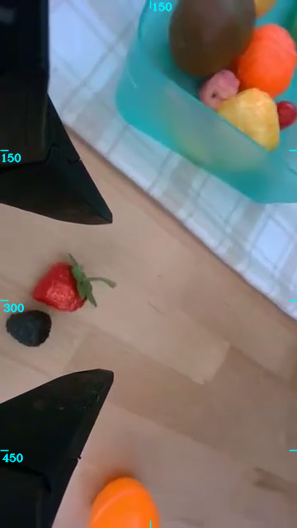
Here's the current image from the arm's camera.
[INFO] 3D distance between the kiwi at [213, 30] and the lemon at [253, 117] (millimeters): 59
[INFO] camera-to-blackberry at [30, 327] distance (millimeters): 169
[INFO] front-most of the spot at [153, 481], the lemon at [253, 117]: lemon at [253, 117]
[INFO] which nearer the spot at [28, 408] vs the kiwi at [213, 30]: spot at [28, 408]
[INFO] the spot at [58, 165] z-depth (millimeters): 68
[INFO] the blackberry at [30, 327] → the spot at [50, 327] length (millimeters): 15
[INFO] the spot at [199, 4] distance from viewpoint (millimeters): 170
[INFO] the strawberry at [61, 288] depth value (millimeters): 166
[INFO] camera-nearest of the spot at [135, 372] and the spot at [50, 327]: spot at [50, 327]
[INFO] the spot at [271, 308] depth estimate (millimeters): 279
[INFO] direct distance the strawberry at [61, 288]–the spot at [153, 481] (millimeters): 201
